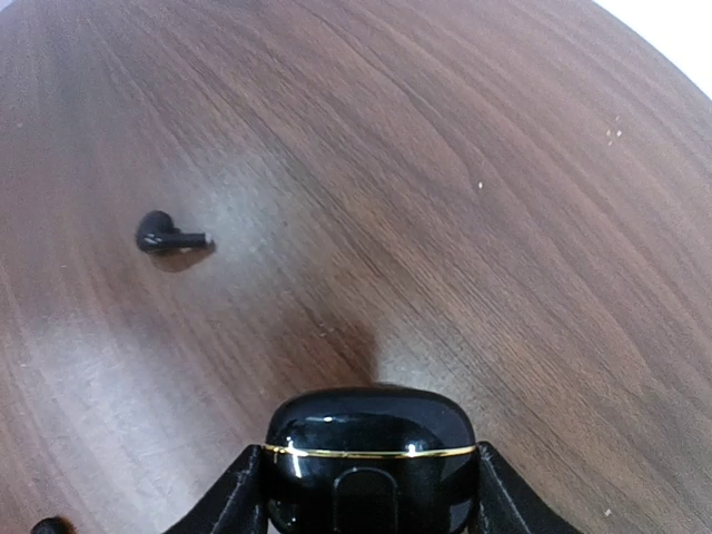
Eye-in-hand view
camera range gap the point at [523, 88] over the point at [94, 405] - 54 millimeters
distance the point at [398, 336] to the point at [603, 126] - 161 millimeters
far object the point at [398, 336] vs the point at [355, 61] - The point at [355, 61]
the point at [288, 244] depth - 144 millimeters
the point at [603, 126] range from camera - 168 millimeters
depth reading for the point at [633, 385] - 123 millimeters
